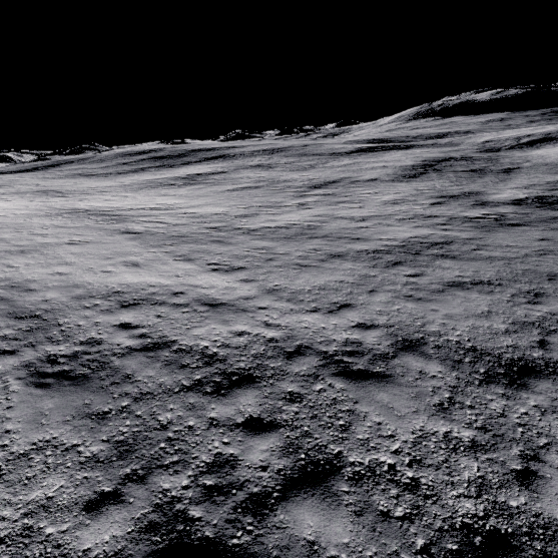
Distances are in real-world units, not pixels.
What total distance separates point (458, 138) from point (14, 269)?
67360mm

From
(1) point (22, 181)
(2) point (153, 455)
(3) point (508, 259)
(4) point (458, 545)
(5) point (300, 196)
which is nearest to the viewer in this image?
(4) point (458, 545)

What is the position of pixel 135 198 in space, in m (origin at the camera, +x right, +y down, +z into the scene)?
(-12.69, -7.08, 27.68)

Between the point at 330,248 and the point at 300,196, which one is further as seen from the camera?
the point at 300,196

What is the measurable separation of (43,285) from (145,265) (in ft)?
10.1

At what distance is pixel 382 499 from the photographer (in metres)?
4.37

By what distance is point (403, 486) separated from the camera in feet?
14.9

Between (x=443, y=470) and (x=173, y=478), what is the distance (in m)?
3.89

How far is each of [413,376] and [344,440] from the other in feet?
7.70

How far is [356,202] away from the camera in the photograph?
2213 cm

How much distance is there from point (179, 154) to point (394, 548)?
81221mm

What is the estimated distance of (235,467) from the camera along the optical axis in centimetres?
463

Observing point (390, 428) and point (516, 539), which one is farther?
point (390, 428)

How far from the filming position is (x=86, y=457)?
4.51 m

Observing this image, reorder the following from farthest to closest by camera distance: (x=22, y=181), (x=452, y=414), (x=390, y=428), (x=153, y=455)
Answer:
(x=22, y=181)
(x=452, y=414)
(x=390, y=428)
(x=153, y=455)

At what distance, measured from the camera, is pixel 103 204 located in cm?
2436

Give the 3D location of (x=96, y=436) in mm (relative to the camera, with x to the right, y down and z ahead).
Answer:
(-2835, 2435, 4828)

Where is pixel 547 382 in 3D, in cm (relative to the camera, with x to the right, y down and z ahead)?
(533, 205, 667)

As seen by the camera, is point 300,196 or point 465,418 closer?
point 465,418

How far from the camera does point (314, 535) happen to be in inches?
154

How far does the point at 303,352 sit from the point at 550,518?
14.3 ft

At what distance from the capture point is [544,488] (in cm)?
467

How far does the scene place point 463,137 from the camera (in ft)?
193
